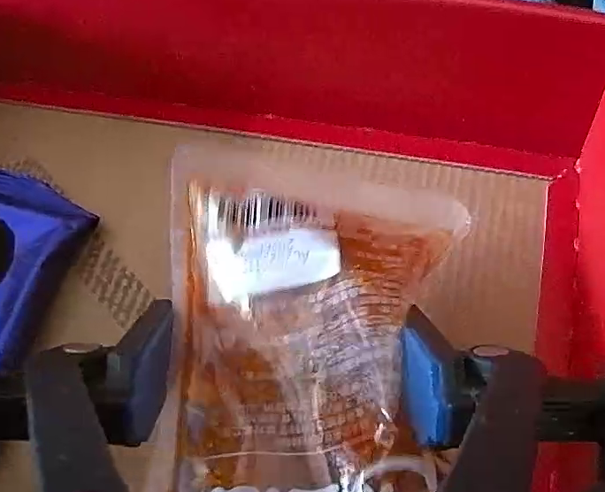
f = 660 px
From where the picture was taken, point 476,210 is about 8.4 in away.
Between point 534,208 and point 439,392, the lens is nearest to point 439,392.
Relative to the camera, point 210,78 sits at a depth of 8.9 in.
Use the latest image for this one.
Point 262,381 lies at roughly 5.1 in from the camera.
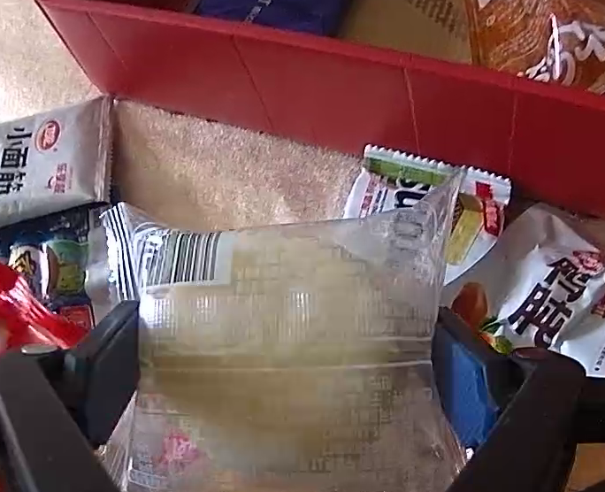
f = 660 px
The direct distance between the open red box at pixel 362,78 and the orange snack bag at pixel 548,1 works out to 3.3 in.
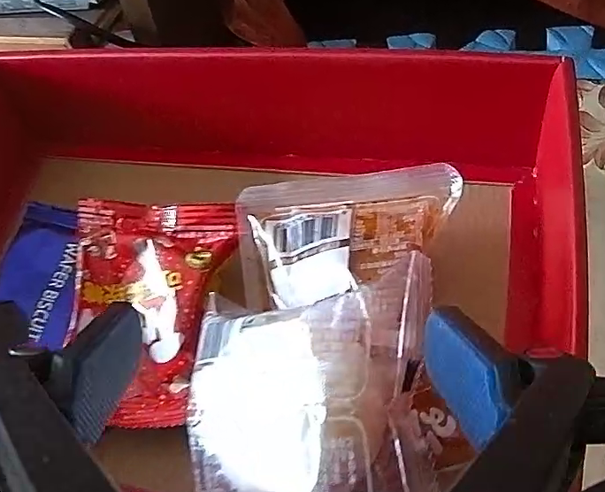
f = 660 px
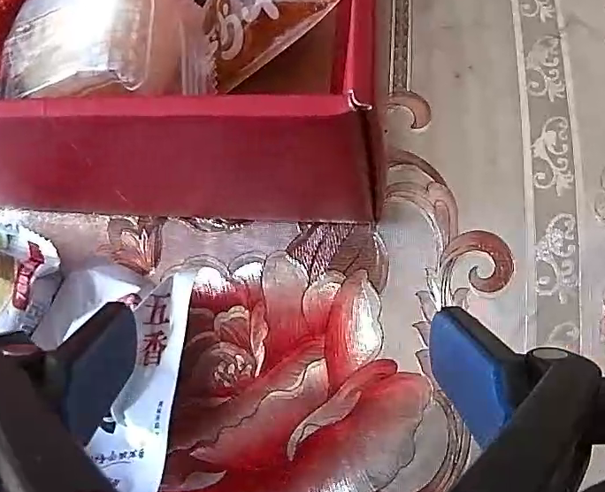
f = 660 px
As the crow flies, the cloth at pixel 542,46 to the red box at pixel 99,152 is 6.1 in.
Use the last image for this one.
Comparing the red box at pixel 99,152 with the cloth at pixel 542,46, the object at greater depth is the cloth.
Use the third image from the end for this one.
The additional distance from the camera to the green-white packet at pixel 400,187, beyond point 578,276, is 1.3 in.
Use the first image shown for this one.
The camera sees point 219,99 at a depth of 9.2 in.
